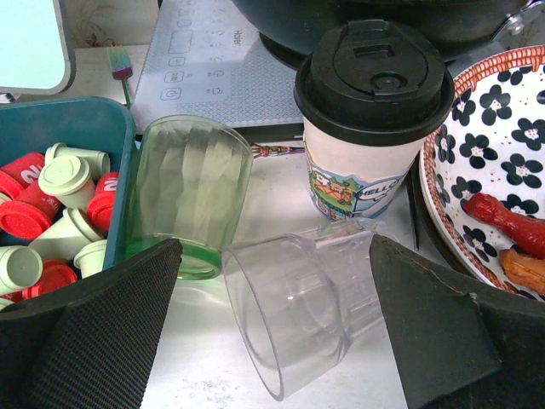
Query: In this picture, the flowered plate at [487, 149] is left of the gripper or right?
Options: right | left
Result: right
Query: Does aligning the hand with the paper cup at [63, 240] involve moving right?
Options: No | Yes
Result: No
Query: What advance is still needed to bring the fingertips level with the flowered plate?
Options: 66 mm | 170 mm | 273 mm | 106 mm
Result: 106 mm
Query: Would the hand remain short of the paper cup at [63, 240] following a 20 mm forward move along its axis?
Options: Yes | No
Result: Yes
